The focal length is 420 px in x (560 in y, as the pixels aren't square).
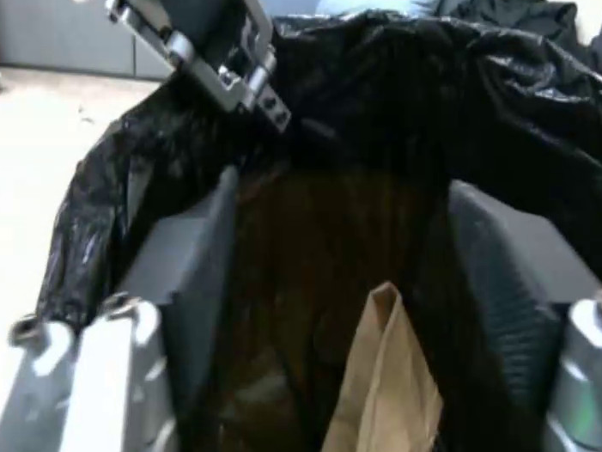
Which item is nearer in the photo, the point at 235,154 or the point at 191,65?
the point at 191,65

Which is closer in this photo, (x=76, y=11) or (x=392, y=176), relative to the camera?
(x=392, y=176)

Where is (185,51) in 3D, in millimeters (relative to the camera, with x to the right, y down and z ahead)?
(-45, -51, 165)

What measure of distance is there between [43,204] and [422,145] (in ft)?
2.94

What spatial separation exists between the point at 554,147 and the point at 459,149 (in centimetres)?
4.5

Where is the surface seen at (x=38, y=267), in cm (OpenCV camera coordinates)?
(-43.6, 5.2, 71.1)

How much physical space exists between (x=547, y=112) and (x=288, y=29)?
124mm

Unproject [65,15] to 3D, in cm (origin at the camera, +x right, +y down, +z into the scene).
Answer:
(-90.7, -61.1, 164.0)

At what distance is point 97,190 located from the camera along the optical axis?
15.7 centimetres

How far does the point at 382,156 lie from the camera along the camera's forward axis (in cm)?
23.1

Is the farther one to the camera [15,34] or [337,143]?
[15,34]

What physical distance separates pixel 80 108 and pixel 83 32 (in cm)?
40.6

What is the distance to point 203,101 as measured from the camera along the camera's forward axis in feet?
0.62

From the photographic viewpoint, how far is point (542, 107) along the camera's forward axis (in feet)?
0.60

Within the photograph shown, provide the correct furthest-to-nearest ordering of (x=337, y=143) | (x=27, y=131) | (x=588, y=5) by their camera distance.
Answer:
(x=27, y=131)
(x=588, y=5)
(x=337, y=143)

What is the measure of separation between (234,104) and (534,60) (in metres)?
0.14

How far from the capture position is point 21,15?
1.60 metres

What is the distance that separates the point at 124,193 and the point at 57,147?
113.6 cm

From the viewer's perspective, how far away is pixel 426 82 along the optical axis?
20.9 centimetres

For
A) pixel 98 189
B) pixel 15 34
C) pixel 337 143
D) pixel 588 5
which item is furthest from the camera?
pixel 15 34

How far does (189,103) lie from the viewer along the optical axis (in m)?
0.19

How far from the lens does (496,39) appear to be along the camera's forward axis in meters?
0.19

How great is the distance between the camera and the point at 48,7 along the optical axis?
1617 mm
